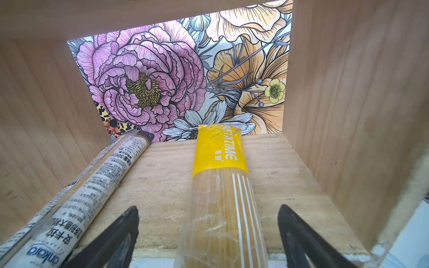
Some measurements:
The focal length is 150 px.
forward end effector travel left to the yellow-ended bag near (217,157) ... 102 mm
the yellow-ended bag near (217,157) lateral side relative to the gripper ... Right
